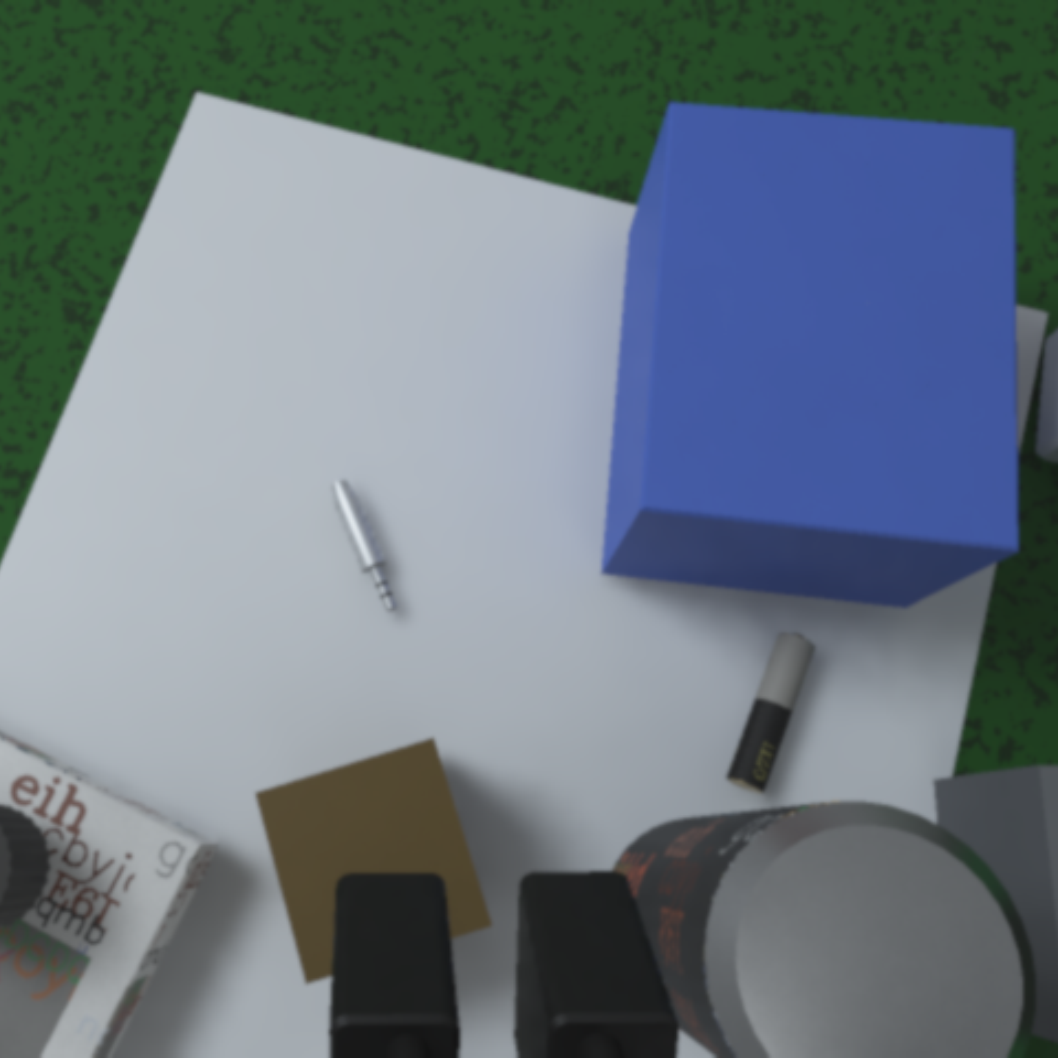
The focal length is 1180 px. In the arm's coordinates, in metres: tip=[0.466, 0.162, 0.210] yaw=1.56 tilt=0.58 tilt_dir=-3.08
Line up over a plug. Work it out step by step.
Plug: at (362, 538)
Where the gripper would land: (453, 892)
Error right in the picture ≈ -0.023 m
Error up in the picture ≈ 0.098 m
Picture right, in the arm's axes = (cos(yaw), sin(yaw)) = (cos(1.56), sin(1.56)) = (0.011, 1.000)
Picture up, in the arm's axes = (-sin(yaw), cos(yaw)) = (-1.000, 0.011)
Move = error right * picture right + error up * picture up = -0.023 * (0.011, 1.000) + 0.098 * (-1.000, 0.011) = (-0.098, -0.022) m
Target = tip + move = (0.466, 0.162) + (-0.098, -0.022) = (0.368, 0.140) m
Length of the move = sqrt((-0.098)^2 + (-0.022)^2) = 0.100 m
Lined up before the move (within 0.02 m)? 0.100 >= 0.02, so no
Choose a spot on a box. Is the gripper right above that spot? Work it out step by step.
Box: at (7, 973)
Where the gripper would land: (453, 892)
Error right in the picture ≈ -0.115 m
Error up in the picture ≈ -0.019 m
Picture right, in the arm's axes = (cos(yaw), sin(yaw)) = (cos(1.56), sin(1.56)) = (0.011, 1.000)
Picture up, in the arm's axes = (-sin(yaw), cos(yaw)) = (-1.000, 0.011)
Move = error right * picture right + error up * picture up = -0.115 * (0.011, 1.000) + (-0.019) * (-1.000, 0.011) = (0.018, -0.115) m
Target = tip + move = (0.466, 0.162) + (0.018, -0.115) = (0.484, 0.047) m
Length of the move = sqrt(0.018^2 + (-0.115)^2) = 0.116 m
Lined up (within 0.02 m)? 0.116 >= 0.02, so no
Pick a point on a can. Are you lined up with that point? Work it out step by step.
Can: at (834, 935)
Where the gripper would land: (453, 892)
Error right in the picture ≈ 0.060 m
Error up in the picture ≈ -0.003 m
Picture right, in the arm's axes = (cos(yaw), sin(yaw)) = (cos(1.56), sin(1.56)) = (0.011, 1.000)
Picture up, in the arm's axes = (-sin(yaw), cos(yaw)) = (-1.000, 0.011)
Move = error right * picture right + error up * picture up = 0.060 * (0.011, 1.000) + (-0.003) * (-1.000, 0.011) = (0.004, 0.060) m
Target = tip + move = (0.466, 0.162) + (0.004, 0.060) = (0.470, 0.222) m
Length of the move = sqrt(0.004^2 + 0.060^2) = 0.060 m
Lined up (within 0.02 m)? 0.060 >= 0.02, so no
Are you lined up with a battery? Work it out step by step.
Battery: at (770, 713)
Where the gripper would land: (453, 892)
Error right in the picture ≈ 0.088 m
Error up in the picture ≈ 0.046 m
Picture right, in the arm's axes = (cos(yaw), sin(yaw)) = (cos(1.56), sin(1.56)) = (0.011, 1.000)
Picture up, in the arm's axes = (-sin(yaw), cos(yaw)) = (-1.000, 0.011)
Move = error right * picture right + error up * picture up = 0.088 * (0.011, 1.000) + 0.046 * (-1.000, 0.011) = (-0.045, 0.089) m
Target = tip + move = (0.466, 0.162) + (-0.045, 0.089) = (0.421, 0.251) m
Length of the move = sqrt((-0.045)^2 + 0.089^2) = 0.100 m
Lined up (within 0.02 m)? 0.100 >= 0.02, so no
